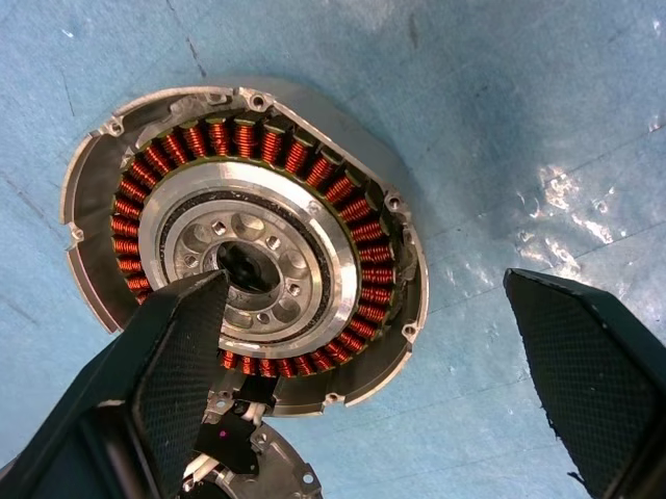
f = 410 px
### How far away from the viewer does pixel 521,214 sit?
about 109 millimetres

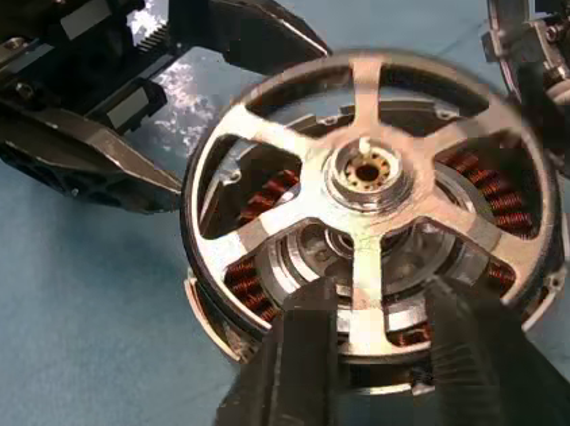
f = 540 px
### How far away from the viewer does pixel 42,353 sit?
about 171 millimetres

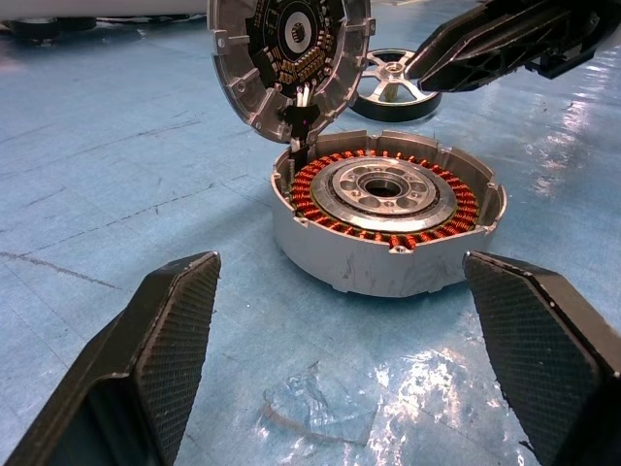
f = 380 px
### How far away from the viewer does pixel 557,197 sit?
about 209 millimetres

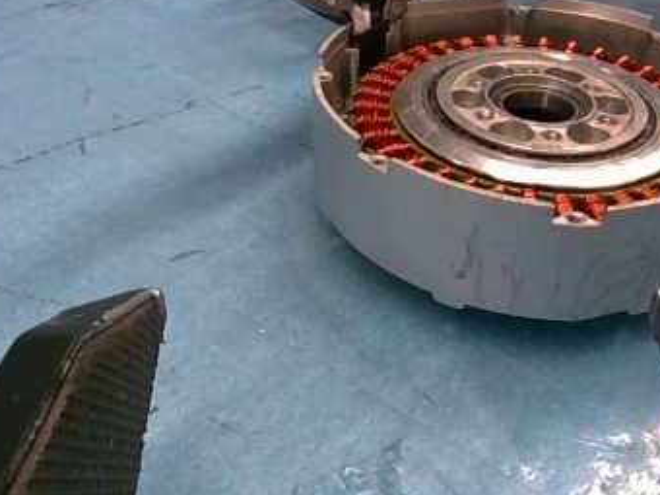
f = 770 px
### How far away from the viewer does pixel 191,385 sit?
about 131 millimetres

